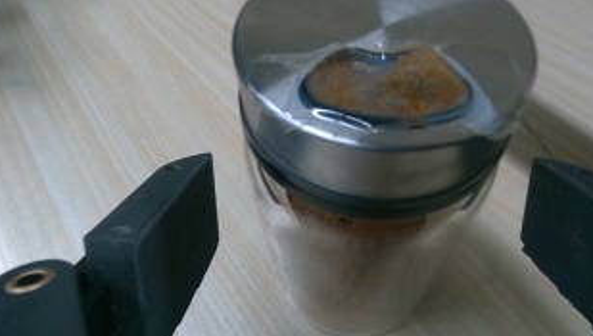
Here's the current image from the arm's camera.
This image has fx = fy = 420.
point column 455, row 310 range from camera (mm) = 156
point column 25, row 194 or the desk @ column 41, row 95 in front = point column 25, row 194
distance from camera to point column 164, row 52 (mm) = 255
point column 592, row 112 depth estimate (mm) = 211
d(the desk @ column 41, row 95, point column 555, row 200) (mm) = 250
